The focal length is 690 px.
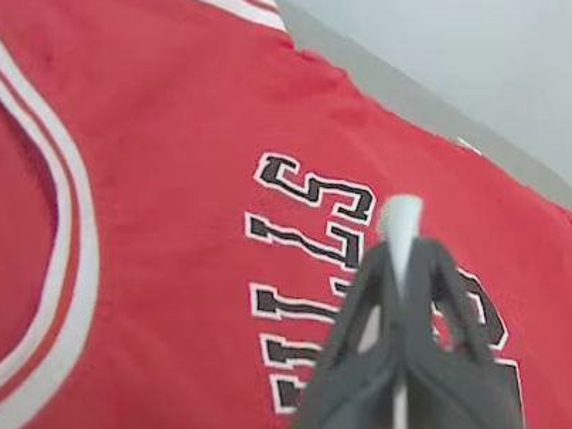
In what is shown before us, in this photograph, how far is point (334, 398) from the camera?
0.252 feet

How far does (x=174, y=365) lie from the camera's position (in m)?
0.219

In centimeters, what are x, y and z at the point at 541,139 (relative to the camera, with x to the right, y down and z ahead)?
(32.5, -9.7, 84.1)

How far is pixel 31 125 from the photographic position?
0.242 meters

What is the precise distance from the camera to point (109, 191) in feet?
0.811

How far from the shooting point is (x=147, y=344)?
8.64 inches

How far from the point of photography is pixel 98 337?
212mm

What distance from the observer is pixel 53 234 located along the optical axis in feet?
0.734

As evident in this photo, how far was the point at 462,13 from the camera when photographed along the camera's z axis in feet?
2.239

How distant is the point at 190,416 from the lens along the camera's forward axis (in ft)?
0.691
